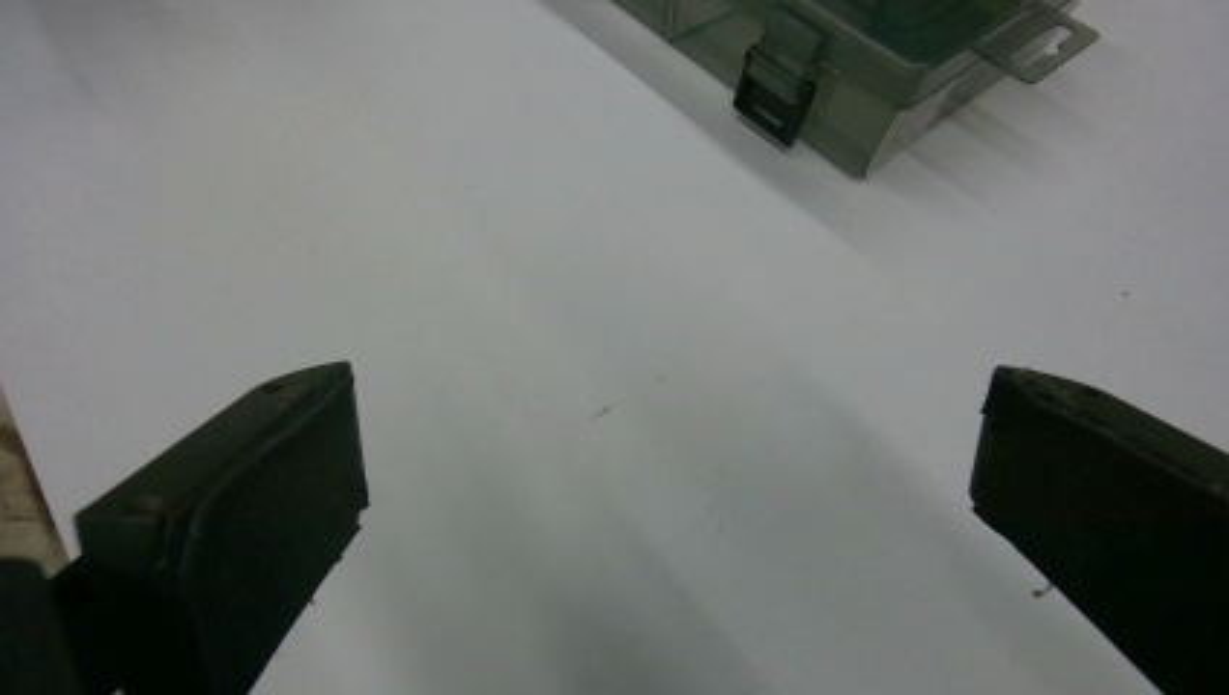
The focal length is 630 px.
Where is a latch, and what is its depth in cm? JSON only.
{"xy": [784, 68], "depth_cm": 20.1}
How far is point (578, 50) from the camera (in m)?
0.245
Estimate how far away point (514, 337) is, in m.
0.180
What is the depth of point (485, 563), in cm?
14.9
